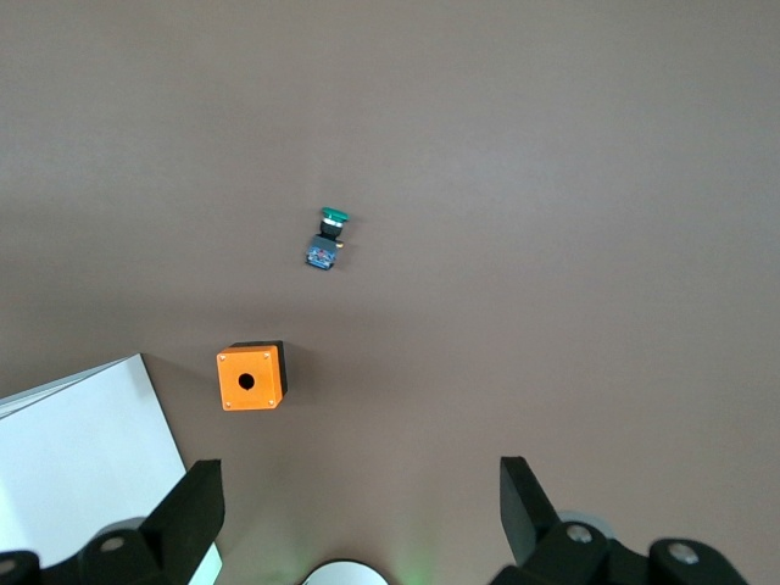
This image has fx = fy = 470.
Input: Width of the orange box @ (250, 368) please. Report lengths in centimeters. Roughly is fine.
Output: Best guess: 9 centimeters.
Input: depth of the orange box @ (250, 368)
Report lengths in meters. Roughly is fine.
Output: About 0.61 meters.
